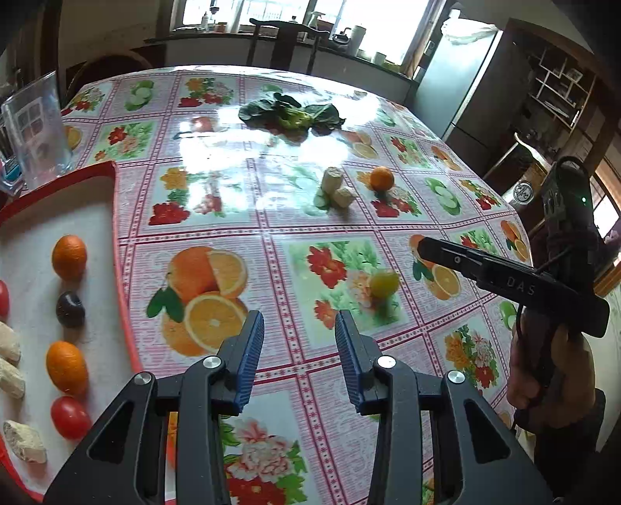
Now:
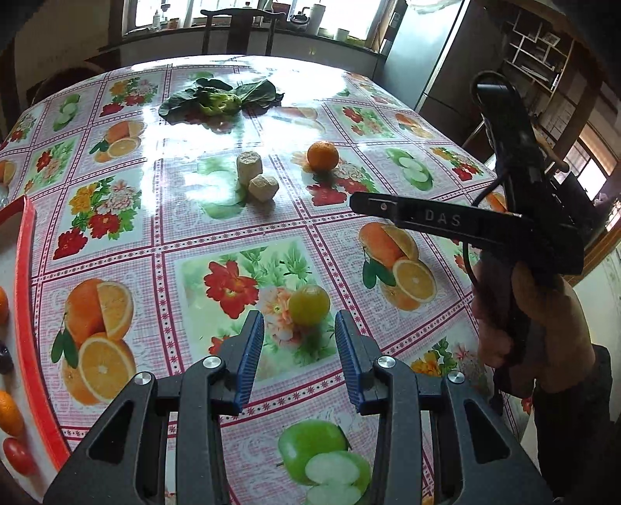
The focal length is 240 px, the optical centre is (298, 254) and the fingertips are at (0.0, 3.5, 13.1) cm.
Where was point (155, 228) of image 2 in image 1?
[260, 214]
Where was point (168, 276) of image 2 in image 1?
[278, 252]
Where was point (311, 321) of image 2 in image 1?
[384, 295]
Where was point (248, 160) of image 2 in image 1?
[334, 173]
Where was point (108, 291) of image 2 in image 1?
[221, 258]
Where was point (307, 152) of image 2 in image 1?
[371, 174]
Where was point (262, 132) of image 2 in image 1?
[329, 150]
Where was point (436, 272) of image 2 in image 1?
[461, 277]
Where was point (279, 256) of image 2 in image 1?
[358, 249]
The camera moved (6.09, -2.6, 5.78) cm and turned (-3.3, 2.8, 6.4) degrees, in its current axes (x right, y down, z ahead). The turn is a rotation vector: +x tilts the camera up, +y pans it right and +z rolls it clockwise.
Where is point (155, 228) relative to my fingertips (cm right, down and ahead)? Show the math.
Match in image 1: (260, 214)
Lens distortion: too large to triangulate
Depth ≈ 16.6 cm
Right of the camera ≈ -11.4 cm
Down from the camera ≈ -2.1 cm
From the fingertips = (right, down, depth) - fingertips = (-11.4, -2.1, 16.6) - (0.0, 3.5, 13.1) = (-11.4, -5.6, 3.5) cm
Between the fingers? no
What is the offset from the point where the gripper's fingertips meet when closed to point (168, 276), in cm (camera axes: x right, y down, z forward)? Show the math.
Match in image 1: (278, 252)
Lens distortion: too large to triangulate
Depth ≈ 14.7 cm
Right of the camera ≈ -8.9 cm
Down from the camera ≈ 1.5 cm
From the fingertips = (right, down, depth) - fingertips = (-8.9, 1.5, 14.7) - (0.0, 3.5, 13.1) = (-8.9, -2.0, 1.6) cm
Between the fingers? no
